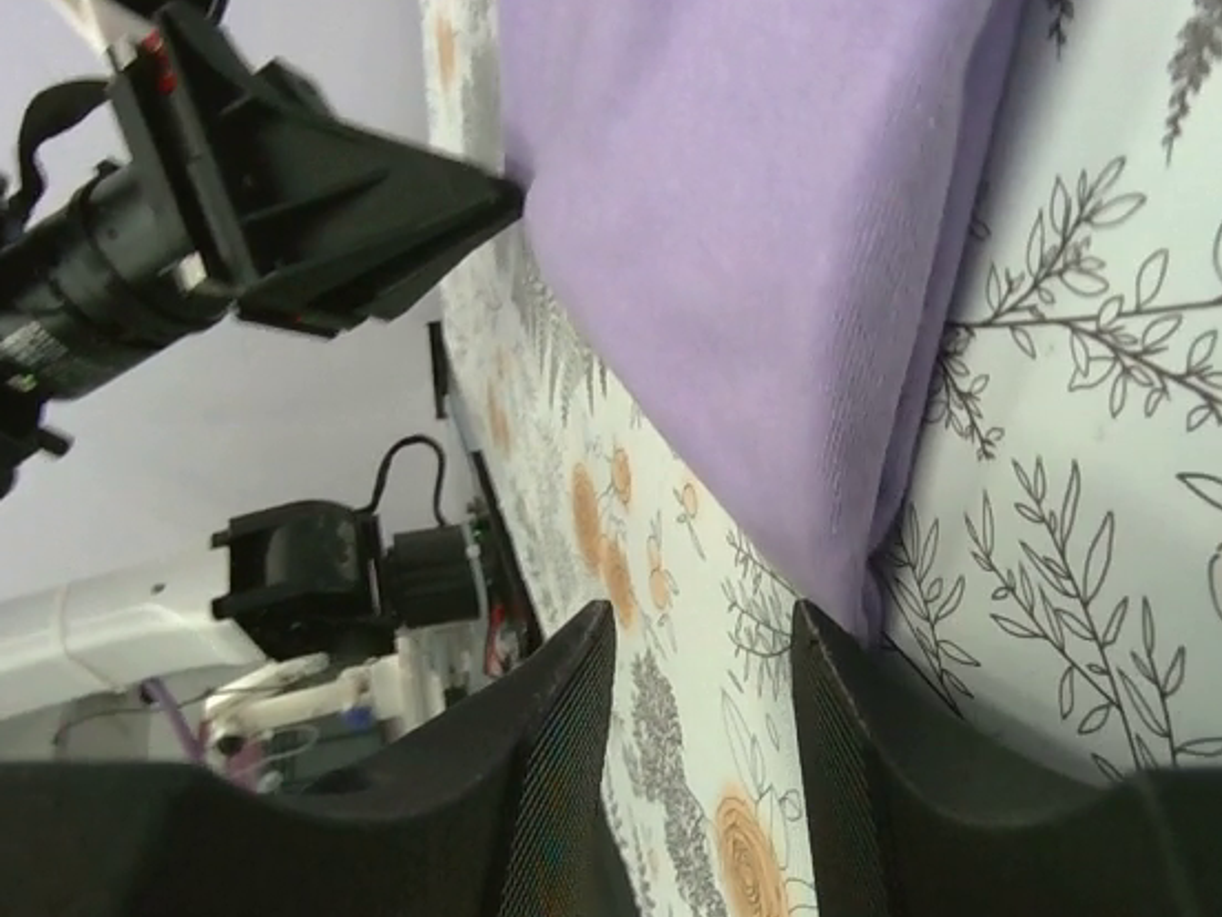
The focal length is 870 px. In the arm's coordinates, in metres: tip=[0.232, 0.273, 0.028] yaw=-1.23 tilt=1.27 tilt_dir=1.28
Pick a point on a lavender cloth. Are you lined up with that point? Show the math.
Lavender cloth: at (744, 145)
Going straight down, the gripper lands at: (800, 605)
Error right in the image ≈ 0.009 m (as if seen from straight overhead; perspective puts the point's pixel left of the landing spot)
Error up in the image ≈ 0.075 m
Image right, in the arm's axes = (cos(yaw), sin(yaw)) = (cos(-1.23), sin(-1.23)) = (0.334, -0.942)
Image up, in the arm's axes = (-sin(yaw), cos(yaw)) = (0.942, 0.334)
Move = error right × image right + error up × image up = 0.009 × (0.334, -0.942) + 0.075 × (0.942, 0.334) = (0.074, 0.017) m
New position = tip + move = (0.232, 0.273) + (0.074, 0.017) = (0.306, 0.290) m
Length of the move = √(0.074² + 0.017²) = 0.076 m
Lined up (within 0.02 m)? 0.076 ≥ 0.02, so no
